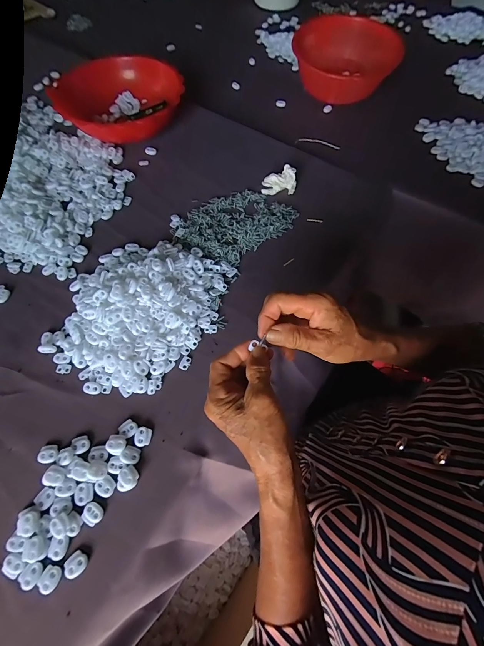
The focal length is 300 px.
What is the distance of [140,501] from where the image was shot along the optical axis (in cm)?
33.4

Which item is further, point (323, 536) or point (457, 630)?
point (323, 536)

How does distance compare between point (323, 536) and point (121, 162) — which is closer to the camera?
point (323, 536)

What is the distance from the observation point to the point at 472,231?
554 mm

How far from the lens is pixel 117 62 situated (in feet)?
2.042

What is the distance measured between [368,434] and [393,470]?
6.9cm

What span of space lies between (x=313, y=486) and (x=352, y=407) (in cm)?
19.5

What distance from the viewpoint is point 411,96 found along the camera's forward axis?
679mm

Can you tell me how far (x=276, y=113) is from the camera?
2.534 ft

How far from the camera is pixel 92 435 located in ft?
1.196

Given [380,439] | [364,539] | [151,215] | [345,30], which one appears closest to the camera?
[364,539]

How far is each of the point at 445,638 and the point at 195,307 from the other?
37.1cm

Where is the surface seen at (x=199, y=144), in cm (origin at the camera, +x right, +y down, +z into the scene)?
(-8.5, -36.2, 60.7)

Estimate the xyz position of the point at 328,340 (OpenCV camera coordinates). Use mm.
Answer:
(79, 16, 271)

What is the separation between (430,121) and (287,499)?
2.688 ft

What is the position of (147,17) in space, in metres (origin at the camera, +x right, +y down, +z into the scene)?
(-0.292, -0.946, 0.926)

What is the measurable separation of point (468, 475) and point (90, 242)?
0.547m

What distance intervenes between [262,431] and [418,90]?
0.854 meters

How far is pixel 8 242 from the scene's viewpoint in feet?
1.577

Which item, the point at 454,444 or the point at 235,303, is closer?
the point at 454,444

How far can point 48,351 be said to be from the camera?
1.327ft

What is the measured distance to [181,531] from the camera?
366 mm

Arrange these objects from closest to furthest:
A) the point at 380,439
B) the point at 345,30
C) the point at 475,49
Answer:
the point at 380,439
the point at 345,30
the point at 475,49
